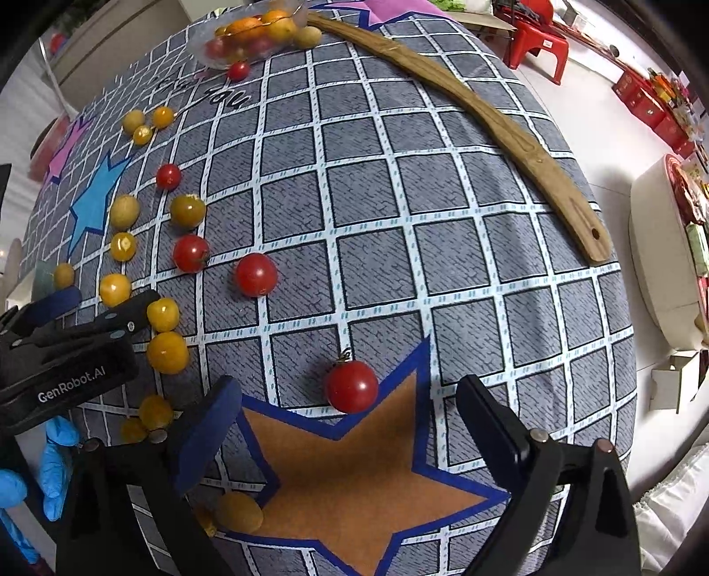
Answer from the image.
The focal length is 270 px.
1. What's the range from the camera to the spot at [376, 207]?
The depth is 13.6 centimeters.
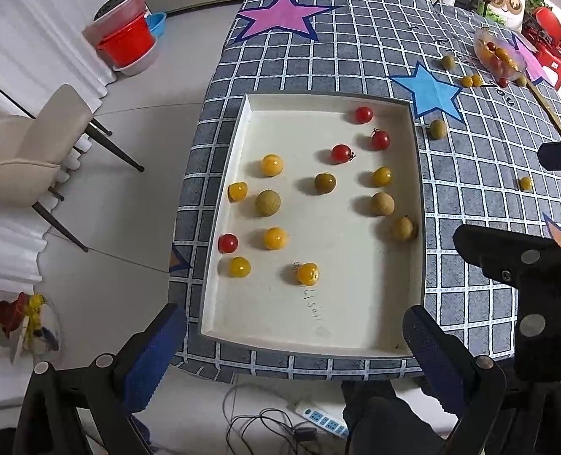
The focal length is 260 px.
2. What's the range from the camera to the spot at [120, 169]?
The depth is 101.7 centimeters.
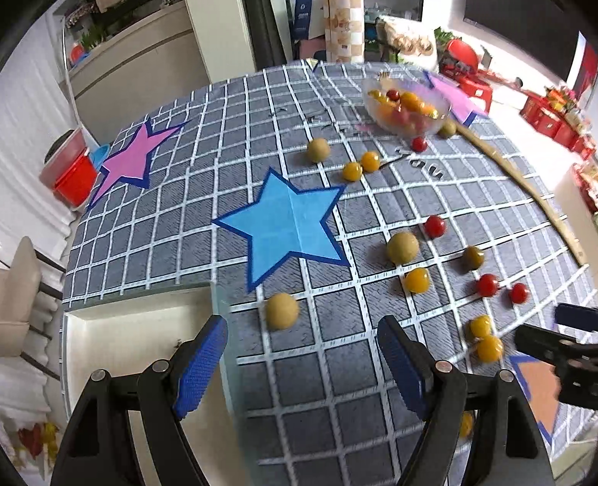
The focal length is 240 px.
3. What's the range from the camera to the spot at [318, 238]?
The depth is 20.6 centimeters.
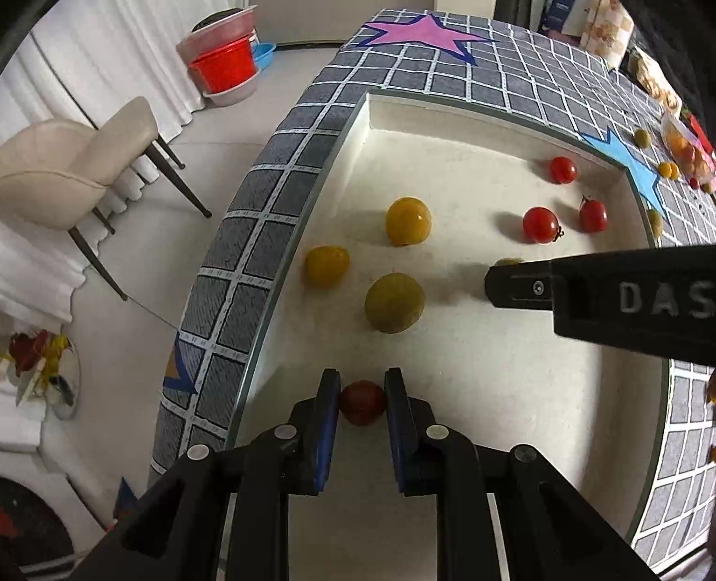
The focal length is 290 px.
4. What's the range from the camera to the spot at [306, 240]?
The depth is 13.6 centimeters.
